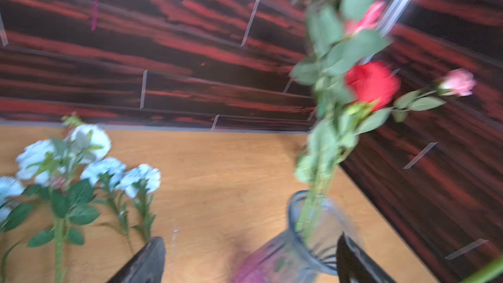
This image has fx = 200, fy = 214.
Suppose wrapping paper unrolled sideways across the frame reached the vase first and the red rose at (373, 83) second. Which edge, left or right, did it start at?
Left.
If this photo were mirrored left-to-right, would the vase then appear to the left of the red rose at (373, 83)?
No.
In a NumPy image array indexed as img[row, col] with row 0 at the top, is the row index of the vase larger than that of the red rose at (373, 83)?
Yes.
